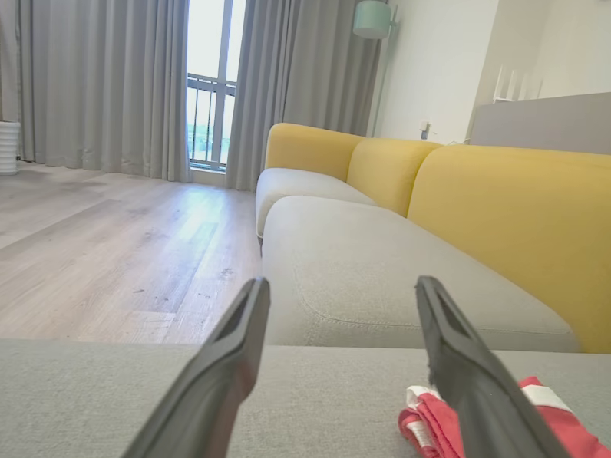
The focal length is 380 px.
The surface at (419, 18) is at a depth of 268.1 centimetres.
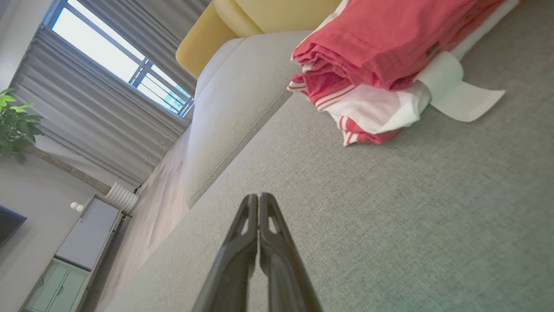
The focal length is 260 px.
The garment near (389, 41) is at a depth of 17.2 centimetres.
